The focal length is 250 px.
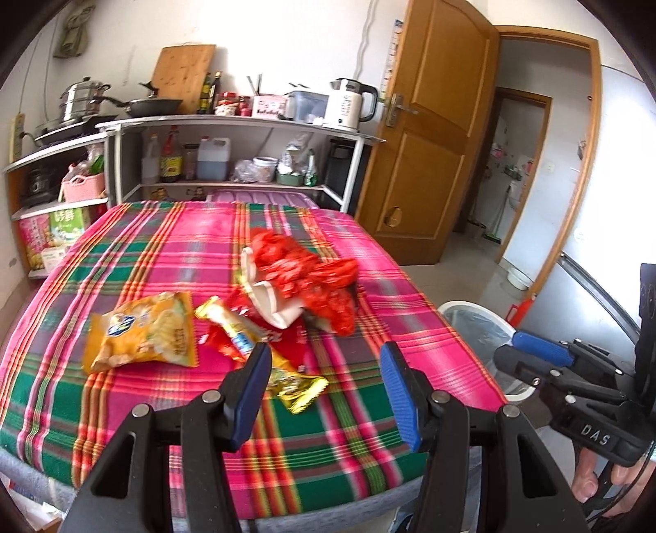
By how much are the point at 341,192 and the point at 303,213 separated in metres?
0.75

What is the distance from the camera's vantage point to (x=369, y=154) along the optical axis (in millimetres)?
1129

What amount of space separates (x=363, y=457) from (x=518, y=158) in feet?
13.45

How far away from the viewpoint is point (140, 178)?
0.92 meters

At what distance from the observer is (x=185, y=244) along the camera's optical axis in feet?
1.15

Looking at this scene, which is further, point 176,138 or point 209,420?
point 176,138

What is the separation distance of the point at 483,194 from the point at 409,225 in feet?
7.19

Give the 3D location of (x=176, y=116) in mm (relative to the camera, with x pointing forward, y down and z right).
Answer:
(620, -572, -511)

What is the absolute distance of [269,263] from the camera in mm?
220

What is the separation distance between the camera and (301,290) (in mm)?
220

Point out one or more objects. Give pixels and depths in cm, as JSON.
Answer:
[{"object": "crumpled red plastic bag", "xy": [311, 279], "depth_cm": 21.9}, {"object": "yellow chip bag", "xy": [143, 332], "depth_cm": 17.9}, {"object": "plaid tabletop", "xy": [163, 254], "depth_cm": 31.5}, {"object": "long yellow snack wrapper", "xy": [281, 365], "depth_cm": 19.0}, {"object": "white folded carton", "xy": [267, 299], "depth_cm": 23.5}, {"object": "flat red packet", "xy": [283, 340], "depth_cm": 24.0}]

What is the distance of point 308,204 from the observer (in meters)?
1.24

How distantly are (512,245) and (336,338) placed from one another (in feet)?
8.68

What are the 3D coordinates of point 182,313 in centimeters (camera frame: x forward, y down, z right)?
(22.6, 3.1, -14.4)

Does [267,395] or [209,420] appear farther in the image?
[267,395]

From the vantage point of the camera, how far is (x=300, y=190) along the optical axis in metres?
1.31

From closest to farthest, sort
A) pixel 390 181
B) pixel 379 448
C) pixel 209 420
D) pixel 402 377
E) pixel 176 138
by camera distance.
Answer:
pixel 209 420, pixel 402 377, pixel 379 448, pixel 176 138, pixel 390 181

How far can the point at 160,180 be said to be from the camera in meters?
0.97
